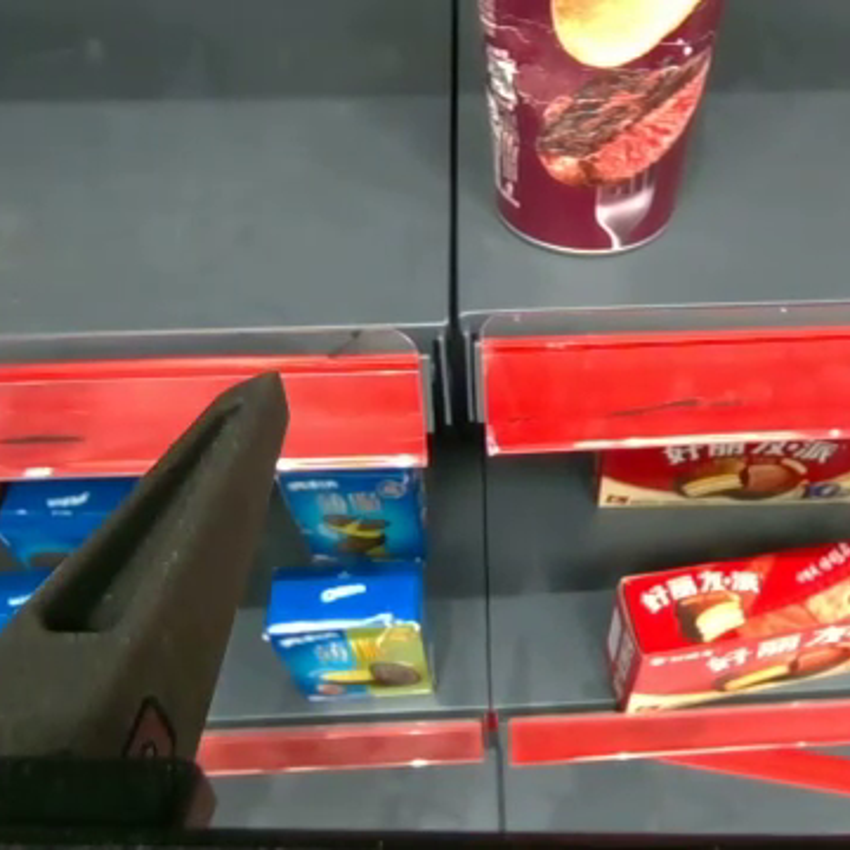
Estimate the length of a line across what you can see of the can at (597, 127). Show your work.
Physical span ≈ 6.0 cm
Opposite edges: (492, 127), (688, 127)
Span in the image = 688 − 492 = 196 px
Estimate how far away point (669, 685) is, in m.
0.51
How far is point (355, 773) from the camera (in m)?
0.56
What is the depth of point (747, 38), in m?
0.34
